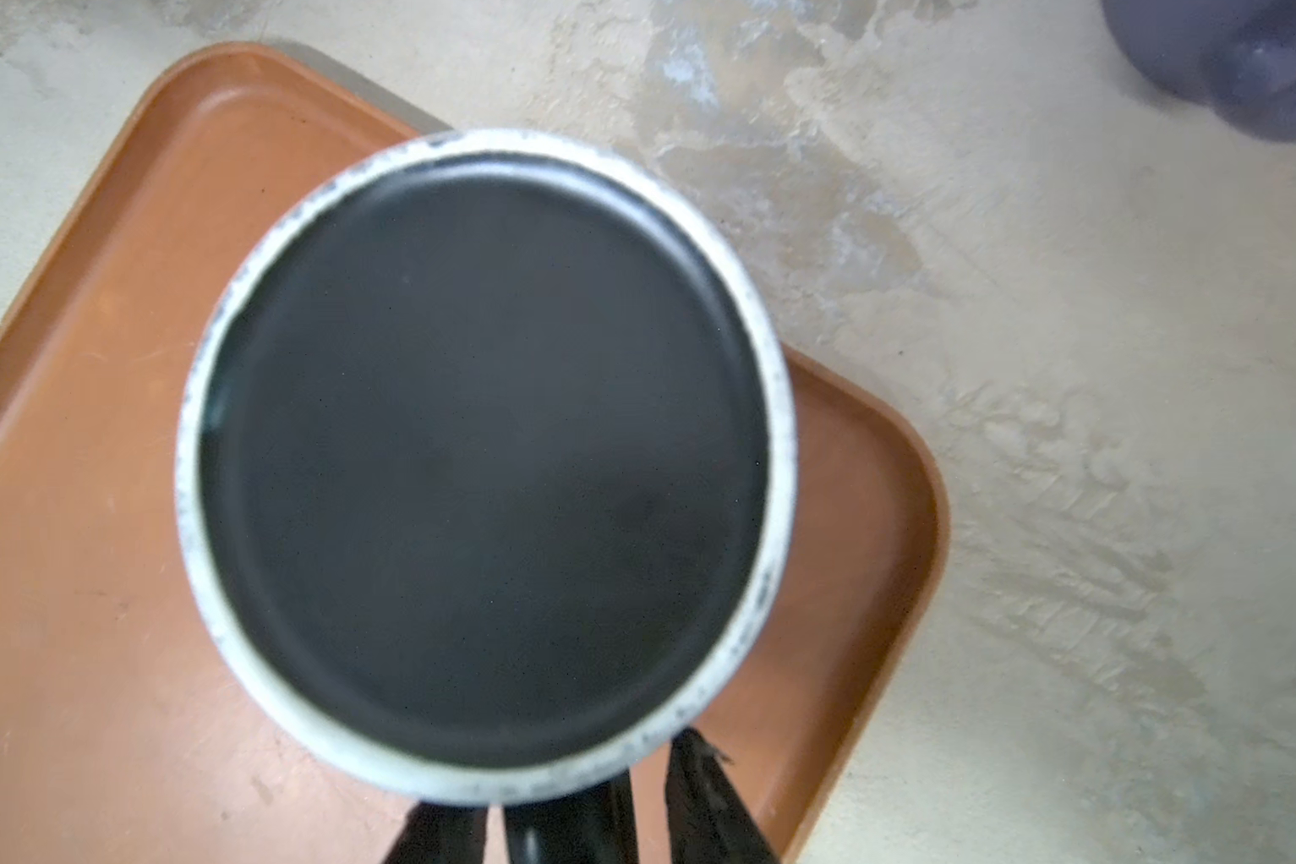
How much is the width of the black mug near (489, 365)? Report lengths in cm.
About 7.8 cm across.
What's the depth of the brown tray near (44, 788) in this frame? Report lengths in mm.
The depth is 172 mm.
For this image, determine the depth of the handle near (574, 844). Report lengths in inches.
Around 2.8 in.
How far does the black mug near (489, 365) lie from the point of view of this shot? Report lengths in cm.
I'd say 7.7 cm.
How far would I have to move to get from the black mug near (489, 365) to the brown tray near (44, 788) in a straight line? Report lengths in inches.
The distance is about 8.2 in.
